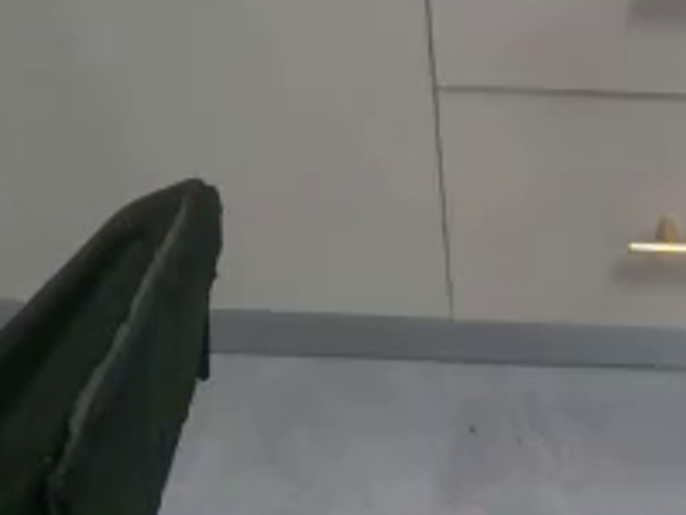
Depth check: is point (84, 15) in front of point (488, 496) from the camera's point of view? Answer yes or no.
Yes
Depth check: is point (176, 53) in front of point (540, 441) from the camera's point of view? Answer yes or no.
Yes
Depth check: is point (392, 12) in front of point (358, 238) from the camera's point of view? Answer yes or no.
Yes
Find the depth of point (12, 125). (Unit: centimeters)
Roughly 81.5 cm.
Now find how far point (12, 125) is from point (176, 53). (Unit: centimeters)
approx 14.1 cm
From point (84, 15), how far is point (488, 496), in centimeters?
Estimated: 43.5 cm.
